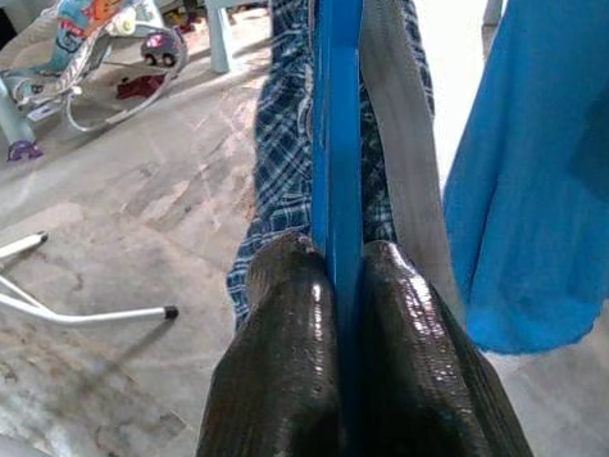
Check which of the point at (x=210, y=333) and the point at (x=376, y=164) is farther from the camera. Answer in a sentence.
When the point at (x=210, y=333) and the point at (x=376, y=164) are compared by camera distance, the farther is the point at (x=210, y=333).
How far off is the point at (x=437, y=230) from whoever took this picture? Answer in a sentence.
The estimated depth of the point at (x=437, y=230) from the camera is 14.4 centimetres.
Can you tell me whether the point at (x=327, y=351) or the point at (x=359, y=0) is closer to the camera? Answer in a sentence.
For the point at (x=327, y=351) versus the point at (x=359, y=0), closer to the camera is the point at (x=327, y=351).
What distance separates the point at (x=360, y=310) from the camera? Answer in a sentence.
From the lens, the point at (x=360, y=310) is about 7.8 centimetres away.
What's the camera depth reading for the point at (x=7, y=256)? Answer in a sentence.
Seen from the camera, the point at (x=7, y=256) lies at a depth of 129.2 centimetres.
